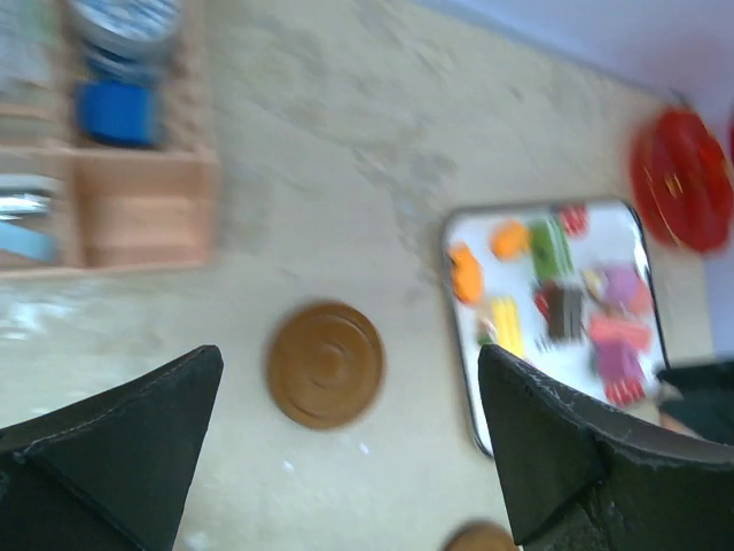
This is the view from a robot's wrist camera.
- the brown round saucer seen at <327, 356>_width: 4.2 inches
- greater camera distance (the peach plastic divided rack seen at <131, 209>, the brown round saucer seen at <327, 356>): The brown round saucer
